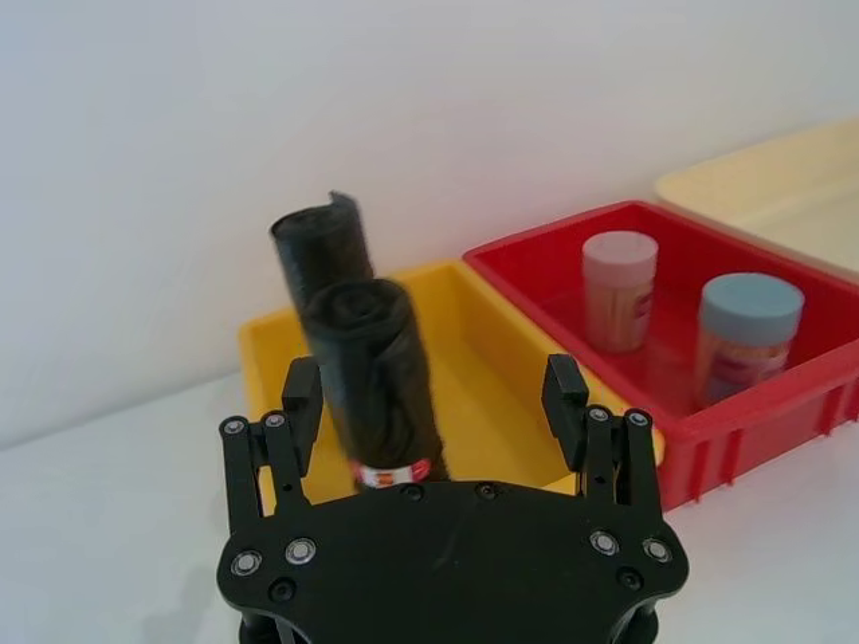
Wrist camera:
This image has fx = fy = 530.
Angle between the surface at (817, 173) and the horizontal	83 deg
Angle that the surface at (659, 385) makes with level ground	1 deg
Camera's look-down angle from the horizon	32 deg
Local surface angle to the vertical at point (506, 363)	2 deg
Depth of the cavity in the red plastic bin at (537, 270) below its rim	6.9 cm
